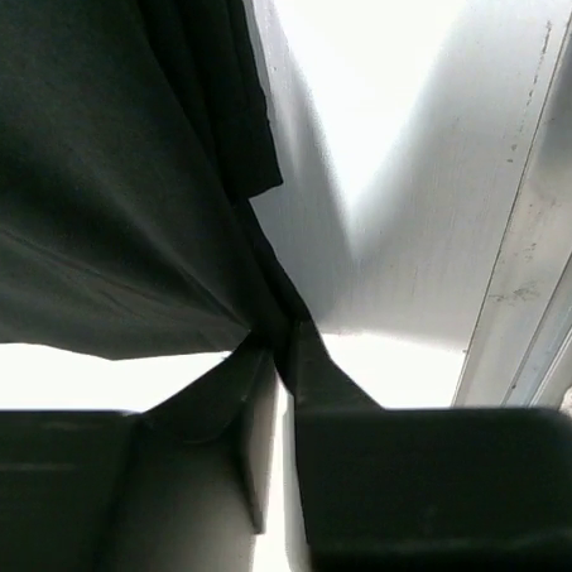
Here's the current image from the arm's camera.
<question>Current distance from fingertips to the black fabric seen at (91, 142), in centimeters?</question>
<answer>Approx. 7.4cm</answer>
